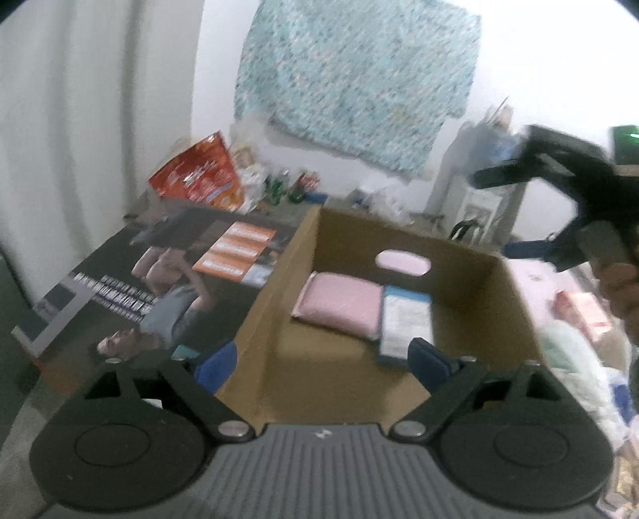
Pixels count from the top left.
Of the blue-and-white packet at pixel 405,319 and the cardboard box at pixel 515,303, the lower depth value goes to the cardboard box.
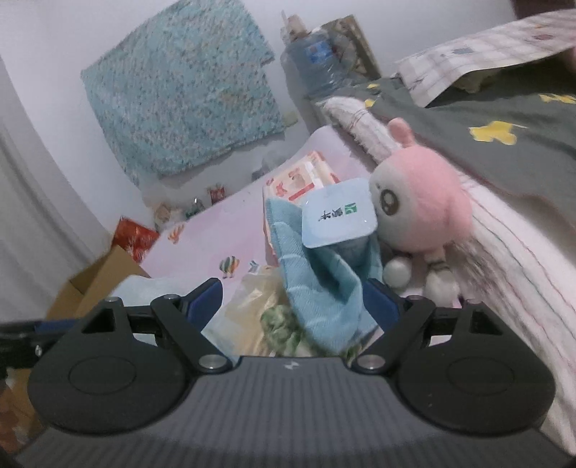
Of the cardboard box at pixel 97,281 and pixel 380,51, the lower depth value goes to the cardboard box at pixel 97,281.
